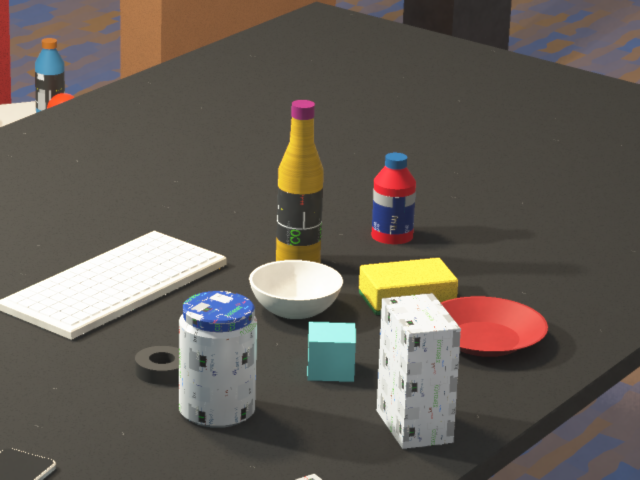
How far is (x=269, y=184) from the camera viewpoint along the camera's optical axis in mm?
3292

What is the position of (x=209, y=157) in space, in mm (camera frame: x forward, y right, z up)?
(3381, -166, 124)

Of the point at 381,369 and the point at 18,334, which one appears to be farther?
the point at 18,334

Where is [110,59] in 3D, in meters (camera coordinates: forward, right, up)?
(6.498, -0.606, 0.522)

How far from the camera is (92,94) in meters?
3.610

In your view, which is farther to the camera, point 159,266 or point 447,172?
point 447,172

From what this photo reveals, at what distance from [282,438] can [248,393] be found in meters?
0.066

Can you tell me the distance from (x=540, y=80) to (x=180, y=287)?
101.2 centimetres

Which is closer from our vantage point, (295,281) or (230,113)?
(295,281)

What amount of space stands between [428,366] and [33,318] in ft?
1.860

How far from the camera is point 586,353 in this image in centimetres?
282.3

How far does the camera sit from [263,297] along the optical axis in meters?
2.856

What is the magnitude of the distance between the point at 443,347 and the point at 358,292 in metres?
0.433

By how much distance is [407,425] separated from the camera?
2.572 meters

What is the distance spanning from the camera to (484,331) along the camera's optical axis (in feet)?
9.388

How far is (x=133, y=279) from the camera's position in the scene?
2.941m

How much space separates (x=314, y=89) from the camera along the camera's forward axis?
3.666 m
